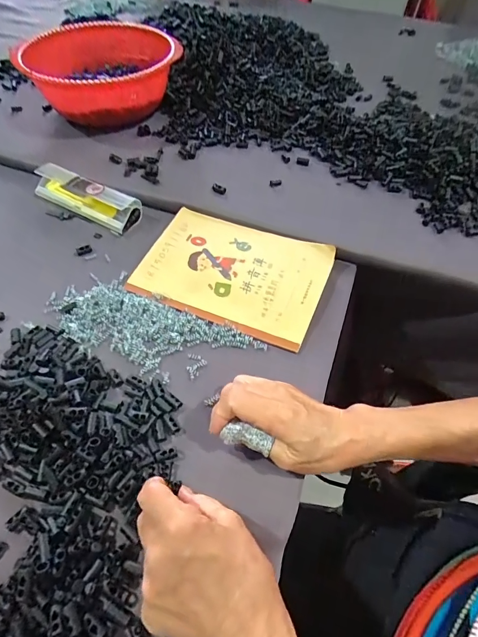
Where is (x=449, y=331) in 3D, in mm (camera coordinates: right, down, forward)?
(284, 17, 515)

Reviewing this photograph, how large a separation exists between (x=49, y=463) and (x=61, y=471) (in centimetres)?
1.3

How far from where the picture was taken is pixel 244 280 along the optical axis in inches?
17.07

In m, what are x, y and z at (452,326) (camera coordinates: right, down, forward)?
(0.282, 0.010, 0.503)

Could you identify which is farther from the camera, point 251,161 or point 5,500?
point 251,161

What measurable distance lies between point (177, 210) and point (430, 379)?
1.588 feet

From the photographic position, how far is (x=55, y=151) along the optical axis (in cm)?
57.6

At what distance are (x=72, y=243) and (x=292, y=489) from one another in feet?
1.312

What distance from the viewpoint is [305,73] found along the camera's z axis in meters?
0.726

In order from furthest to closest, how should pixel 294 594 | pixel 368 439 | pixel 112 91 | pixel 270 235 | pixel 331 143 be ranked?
pixel 331 143
pixel 112 91
pixel 270 235
pixel 294 594
pixel 368 439

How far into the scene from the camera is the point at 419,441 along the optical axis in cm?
30.5

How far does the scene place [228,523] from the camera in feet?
0.829

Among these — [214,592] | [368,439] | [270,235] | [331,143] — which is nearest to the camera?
[214,592]

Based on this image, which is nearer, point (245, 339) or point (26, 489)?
point (26, 489)

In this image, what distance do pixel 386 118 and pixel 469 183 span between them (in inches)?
8.17

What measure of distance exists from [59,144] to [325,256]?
44.7cm

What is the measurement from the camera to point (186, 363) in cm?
38.4

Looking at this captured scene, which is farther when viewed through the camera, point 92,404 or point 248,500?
point 92,404

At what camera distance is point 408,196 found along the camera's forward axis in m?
0.533

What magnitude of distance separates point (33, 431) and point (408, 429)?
1.033ft

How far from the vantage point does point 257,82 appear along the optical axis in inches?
25.81

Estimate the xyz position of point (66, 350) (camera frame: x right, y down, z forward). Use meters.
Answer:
(-0.174, 0.032, 0.386)

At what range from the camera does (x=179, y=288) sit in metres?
0.432
